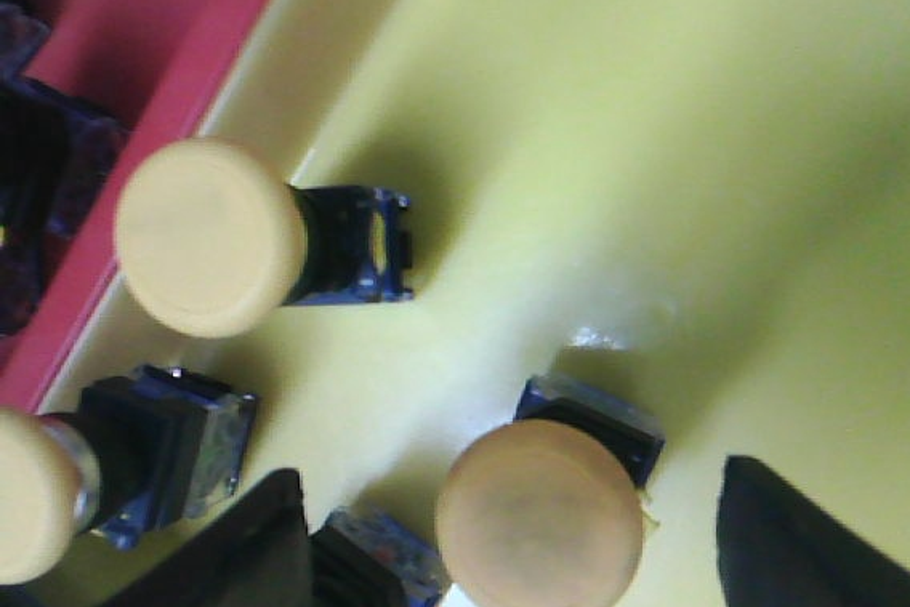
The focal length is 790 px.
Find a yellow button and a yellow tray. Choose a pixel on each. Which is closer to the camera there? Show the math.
Yellow button: at (209, 229), depth: about 15.3 cm
Yellow tray: at (713, 181), depth: about 20.8 cm
Compare the depths: 15.3 < 20.8
Closer to the camera: yellow button
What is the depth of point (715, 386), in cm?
21.0
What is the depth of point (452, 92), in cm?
22.2
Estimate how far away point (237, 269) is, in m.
0.153
